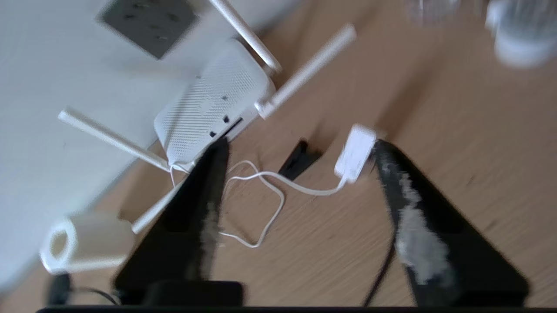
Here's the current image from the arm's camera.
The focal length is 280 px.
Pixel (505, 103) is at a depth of 30.0cm.
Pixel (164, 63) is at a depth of 43.3cm.
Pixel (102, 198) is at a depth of 57.3cm.
